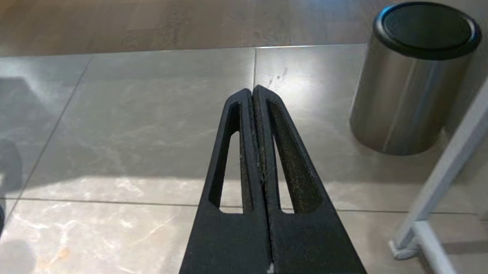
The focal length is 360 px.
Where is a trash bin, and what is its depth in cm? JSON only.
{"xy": [425, 41], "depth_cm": 71.2}
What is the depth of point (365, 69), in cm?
80.4
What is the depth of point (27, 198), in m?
0.915
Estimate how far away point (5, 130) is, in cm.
107.8
